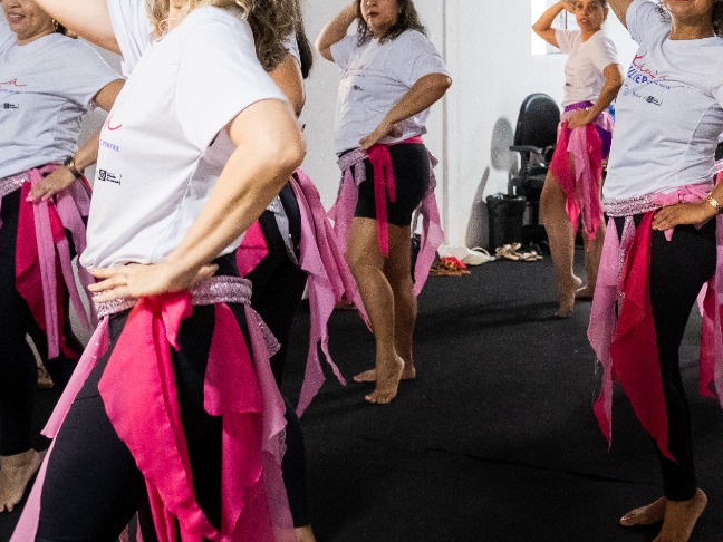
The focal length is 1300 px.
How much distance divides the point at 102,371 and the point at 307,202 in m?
1.39

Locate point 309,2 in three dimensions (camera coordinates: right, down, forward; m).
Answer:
(-0.26, -1.36, 6.61)

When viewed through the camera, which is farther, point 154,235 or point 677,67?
point 677,67

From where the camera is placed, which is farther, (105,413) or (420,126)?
(420,126)

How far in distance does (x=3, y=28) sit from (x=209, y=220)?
2516 mm

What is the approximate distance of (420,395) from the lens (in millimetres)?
4892

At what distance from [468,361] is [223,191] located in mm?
3683

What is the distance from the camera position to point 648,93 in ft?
10.9

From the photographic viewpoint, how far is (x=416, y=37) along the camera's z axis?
5.00 metres

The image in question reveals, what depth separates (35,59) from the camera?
3865mm

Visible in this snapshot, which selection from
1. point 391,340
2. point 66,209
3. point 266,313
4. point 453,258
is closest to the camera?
point 266,313

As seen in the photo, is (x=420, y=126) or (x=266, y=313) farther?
(x=420, y=126)

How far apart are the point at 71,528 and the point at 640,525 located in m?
2.01

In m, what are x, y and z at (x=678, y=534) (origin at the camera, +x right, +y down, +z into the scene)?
(0.83, 0.69, 3.36)

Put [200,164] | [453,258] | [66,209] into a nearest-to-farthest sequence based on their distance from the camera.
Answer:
[200,164]
[66,209]
[453,258]

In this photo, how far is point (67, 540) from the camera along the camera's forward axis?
6.38ft

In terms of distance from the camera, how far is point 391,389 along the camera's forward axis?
482 cm

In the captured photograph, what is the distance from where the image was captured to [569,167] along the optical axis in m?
6.27

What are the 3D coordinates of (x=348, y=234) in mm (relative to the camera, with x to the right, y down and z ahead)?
(-45, -138, 4964)

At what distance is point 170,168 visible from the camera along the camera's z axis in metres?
1.87

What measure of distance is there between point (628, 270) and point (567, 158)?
3045 millimetres

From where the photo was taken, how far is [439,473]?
403cm

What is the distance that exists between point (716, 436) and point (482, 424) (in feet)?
2.64
